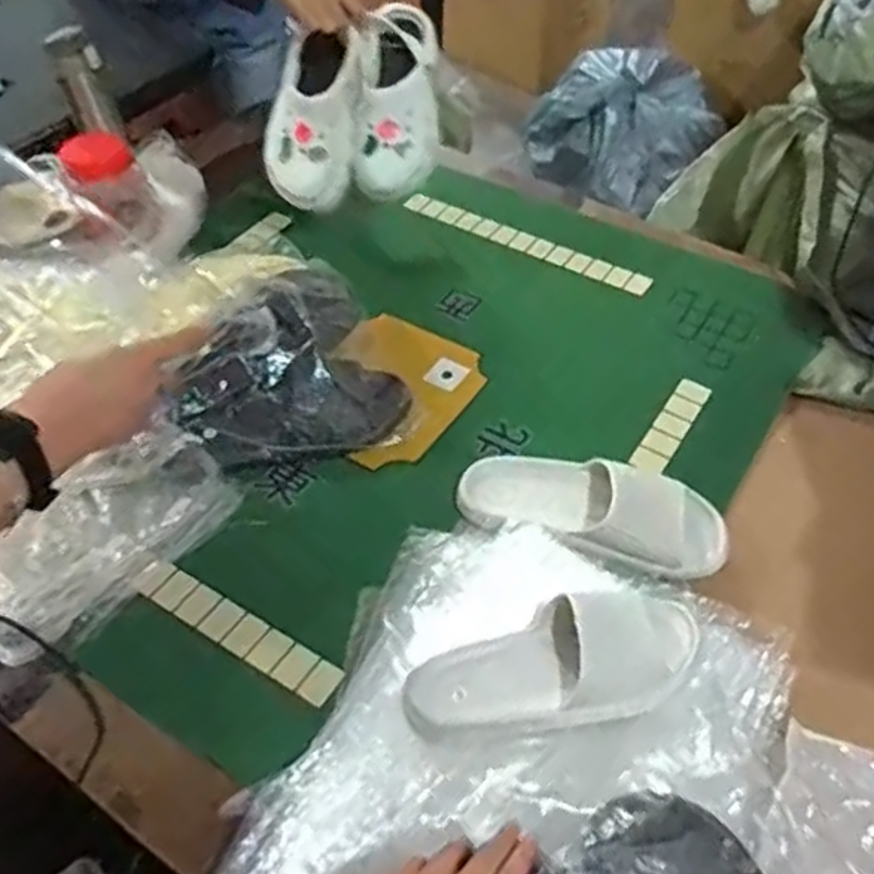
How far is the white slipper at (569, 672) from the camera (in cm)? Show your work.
Edge pixels: (402, 690), (698, 647)
Real size across the view ≈ 26.4 cm
Size in the image = sqrt((698 - 402)^2 + (690 - 647)^2) = 299 px
Focal length ≈ 840 px
Depth = focal length * real size / size in the image = 840 * 26.4 / 299 = 74.2 cm
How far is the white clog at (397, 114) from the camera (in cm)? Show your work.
Edge pixels: (405, 4), (395, 201)
Real size across the view ≈ 26.5 cm
Size in the image = sqrt((405 - 395)^2 + (201 - 4)^2) = 197 px
Depth = focal length * real size / size in the image = 840 * 26.5 / 197 = 113.0 cm
